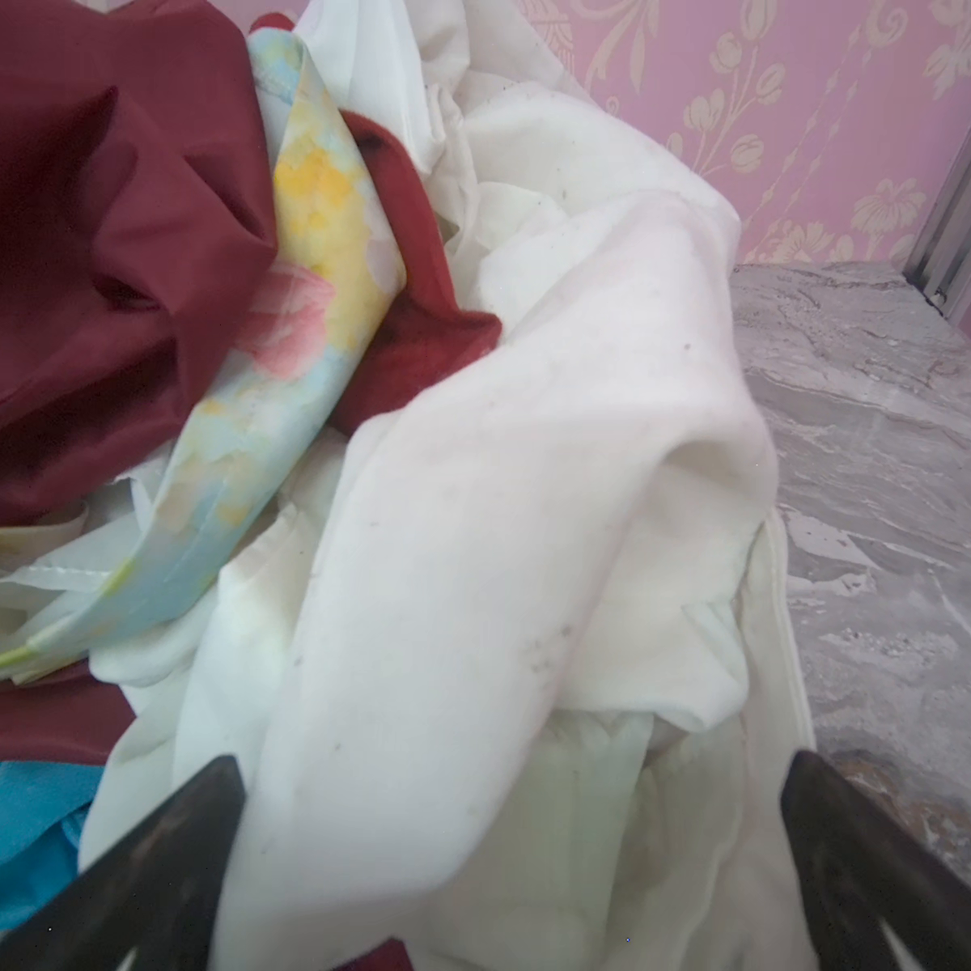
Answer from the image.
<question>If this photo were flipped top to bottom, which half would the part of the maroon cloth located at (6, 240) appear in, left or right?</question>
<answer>left</answer>
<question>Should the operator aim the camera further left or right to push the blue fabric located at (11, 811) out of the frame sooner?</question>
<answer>right</answer>
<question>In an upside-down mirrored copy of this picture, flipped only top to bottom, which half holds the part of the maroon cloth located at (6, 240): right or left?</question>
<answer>left</answer>
